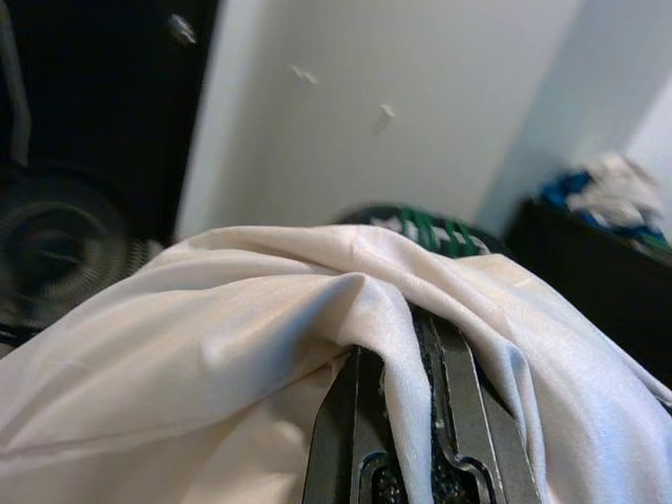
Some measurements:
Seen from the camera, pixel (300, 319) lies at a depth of 0.084 m.
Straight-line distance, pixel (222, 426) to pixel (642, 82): 1.207 m.
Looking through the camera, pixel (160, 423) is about 0.087 m away.
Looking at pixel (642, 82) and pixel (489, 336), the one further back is pixel (642, 82).
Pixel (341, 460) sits 0.063 m from the camera.
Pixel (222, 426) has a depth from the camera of 0.087 m.
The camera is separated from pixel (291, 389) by 0.086 m.
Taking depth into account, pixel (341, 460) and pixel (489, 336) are 0.035 m apart.
